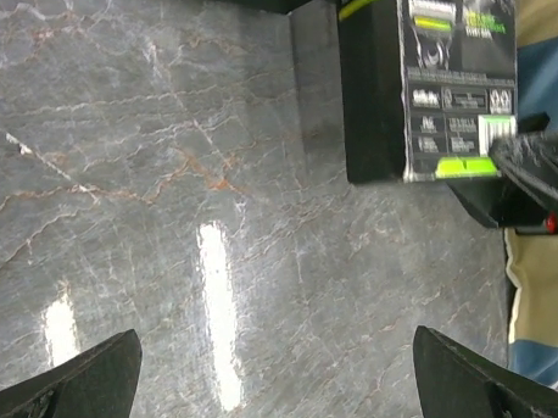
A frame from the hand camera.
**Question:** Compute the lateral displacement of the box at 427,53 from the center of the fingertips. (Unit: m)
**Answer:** Maybe 0.082 m right.

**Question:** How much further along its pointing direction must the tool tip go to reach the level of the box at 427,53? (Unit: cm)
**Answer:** Approximately 18.0 cm.

